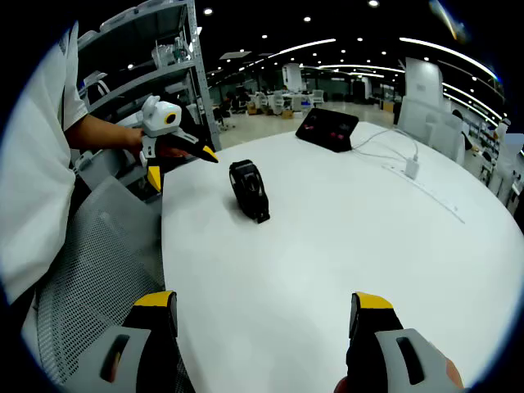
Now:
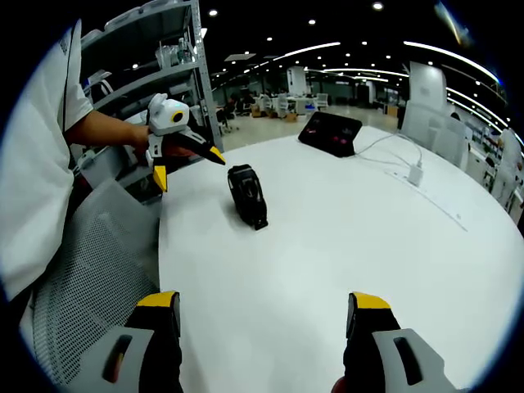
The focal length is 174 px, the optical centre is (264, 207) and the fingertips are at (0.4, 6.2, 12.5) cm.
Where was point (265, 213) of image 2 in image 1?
[267, 206]
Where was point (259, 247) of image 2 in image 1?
[260, 243]
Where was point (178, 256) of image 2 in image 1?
[177, 254]
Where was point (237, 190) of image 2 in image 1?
[240, 185]
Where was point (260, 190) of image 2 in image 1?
[262, 184]
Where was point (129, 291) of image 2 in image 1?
[133, 289]
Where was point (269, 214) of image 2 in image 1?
[271, 209]
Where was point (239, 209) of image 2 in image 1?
[241, 203]
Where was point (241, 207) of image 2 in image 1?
[243, 202]
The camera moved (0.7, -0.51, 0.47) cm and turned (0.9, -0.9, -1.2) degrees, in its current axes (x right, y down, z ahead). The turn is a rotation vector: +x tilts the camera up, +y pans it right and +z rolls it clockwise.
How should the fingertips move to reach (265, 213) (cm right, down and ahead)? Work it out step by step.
Same point in image 1: (267, 206)
Lens distortion: small
With the camera's turn undone = (267, 206) rotated by (-0.9, 0.9, 1.2) degrees = (270, 209)
Shift in x = 270 - 265 = 5 px, too small to triangulate
Estimated depth ≈ 28.5 cm
Right of the camera = (x - centre x) · depth / focal length = (265 - 264) · 28.5 / 174 = 0.2 cm
Down from the camera = (y - centre y) · depth / focal length = (213 - 207) · 28.5 / 174 = 1.0 cm
From the fingertips = (right, down, depth) - fingertips = (0.2, 1.0, 28.5) - (0.4, 6.2, 12.5) = (-0.2, -5.2, 16.0) cm
If I closed now, would that point be between the fingertips? no
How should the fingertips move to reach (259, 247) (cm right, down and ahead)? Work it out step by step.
Same point in image 1: (260, 243)
Lens distortion: small
With the camera's turn undone = (260, 243) rotated by (-0.9, 0.9, 1.2) degrees = (262, 246)
Shift in x = 262 - 259 = 3 px, too small to triangulate
Estimated depth ≈ 24.6 cm
Right of the camera = (x - centre x) · depth / focal length = (259 - 264) · 24.6 / 174 = -0.7 cm
Down from the camera = (y - centre y) · depth / focal length = (247 - 207) · 24.6 / 174 = 5.7 cm
From the fingertips = (right, down, depth) - fingertips = (-0.7, 5.7, 24.6) - (0.4, 6.2, 12.5) = (-1.1, -0.5, 12.1) cm
If I closed now, would that point be between the fingertips? no
